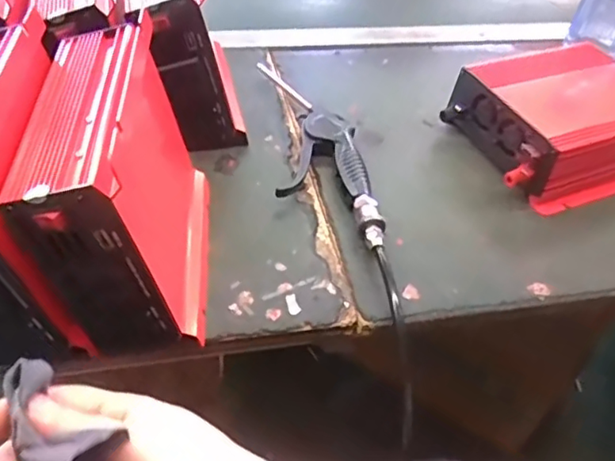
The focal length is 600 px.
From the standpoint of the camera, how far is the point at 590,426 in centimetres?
137.2

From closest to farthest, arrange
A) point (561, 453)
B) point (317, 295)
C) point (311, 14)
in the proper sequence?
point (317, 295), point (311, 14), point (561, 453)

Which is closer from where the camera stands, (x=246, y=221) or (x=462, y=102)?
(x=246, y=221)

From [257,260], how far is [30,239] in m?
0.188

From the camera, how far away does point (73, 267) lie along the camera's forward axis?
1.098 feet

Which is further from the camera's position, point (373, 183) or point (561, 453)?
point (561, 453)

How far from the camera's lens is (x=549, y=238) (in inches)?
20.06

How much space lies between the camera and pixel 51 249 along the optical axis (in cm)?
32.4

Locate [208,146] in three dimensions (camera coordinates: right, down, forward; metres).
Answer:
(-0.092, -0.078, 0.552)

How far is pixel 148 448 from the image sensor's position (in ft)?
0.866

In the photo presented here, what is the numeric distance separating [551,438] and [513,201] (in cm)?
107.5

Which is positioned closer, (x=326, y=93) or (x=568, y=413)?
(x=326, y=93)

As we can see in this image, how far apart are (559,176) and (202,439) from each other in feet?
1.280

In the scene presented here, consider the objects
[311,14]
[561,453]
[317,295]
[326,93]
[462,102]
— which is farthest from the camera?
[561,453]

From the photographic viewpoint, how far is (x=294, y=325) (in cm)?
43.4

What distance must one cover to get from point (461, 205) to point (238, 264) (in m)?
0.211

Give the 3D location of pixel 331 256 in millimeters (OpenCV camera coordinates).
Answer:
(19, 21, 481)

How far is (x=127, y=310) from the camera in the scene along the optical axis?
368 millimetres

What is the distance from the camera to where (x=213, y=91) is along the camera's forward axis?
20.09 inches

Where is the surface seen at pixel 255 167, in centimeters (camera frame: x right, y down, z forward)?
(-4.7, -5.7, 54.6)

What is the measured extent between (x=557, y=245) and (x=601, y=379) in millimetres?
985

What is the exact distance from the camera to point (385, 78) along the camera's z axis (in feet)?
2.192

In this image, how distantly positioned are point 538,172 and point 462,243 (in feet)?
0.308
